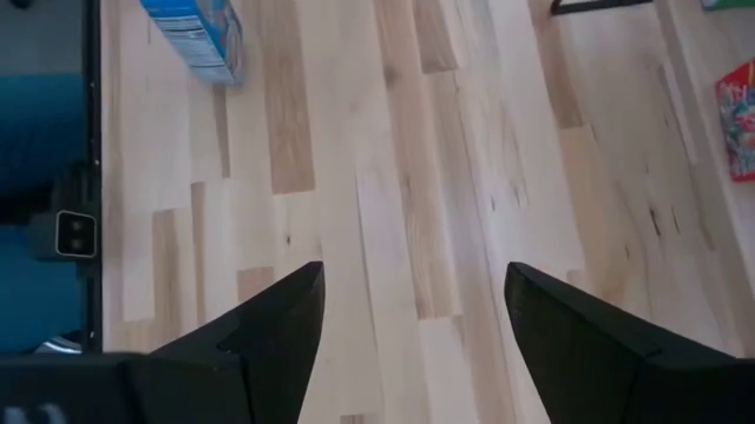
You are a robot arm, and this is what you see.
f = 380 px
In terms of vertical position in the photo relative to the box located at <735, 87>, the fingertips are further down.
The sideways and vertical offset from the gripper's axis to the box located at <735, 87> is 216 millimeters to the right and 47 millimeters up.
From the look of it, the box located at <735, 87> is 244 millimeters from the camera.
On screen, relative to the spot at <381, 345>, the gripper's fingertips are higher.
